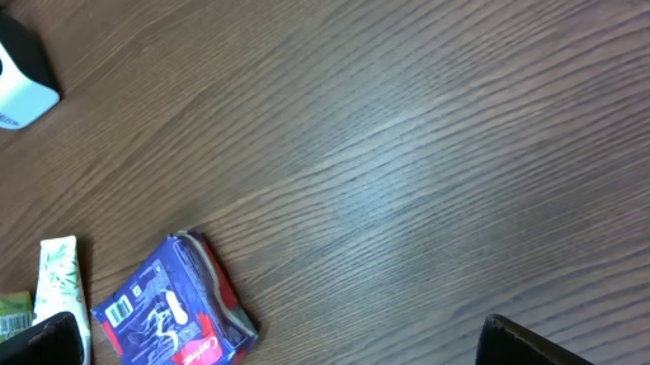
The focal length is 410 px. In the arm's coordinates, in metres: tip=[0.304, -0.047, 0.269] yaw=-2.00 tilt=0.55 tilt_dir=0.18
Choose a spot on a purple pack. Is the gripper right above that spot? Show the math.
Purple pack: pixel (172, 318)
Spot straight below the gripper: (385, 231)
Gap right in the image ~ -0.178 m
Gap up in the image ~ -0.079 m
Image right, in the arm's axes = (cos(yaw), sin(yaw)) = (cos(-2.00), sin(-2.00)) = (-0.416, -0.909)
Image up, in the arm's axes = (-sin(yaw), cos(yaw)) = (0.909, -0.416)
Move = gap right * image right + gap up * image up = -0.178 * (-0.416, -0.909) + (-0.079) * (0.909, -0.416) = (0.002, 0.195) m
New position = tip + move = (0.304, -0.047) + (0.002, 0.195) = (0.306, 0.148) m
Distance to move = sqrt(0.002**2 + 0.195**2) = 0.195 m
Lined up (within 0.02 m)? 0.195 >= 0.02, so no
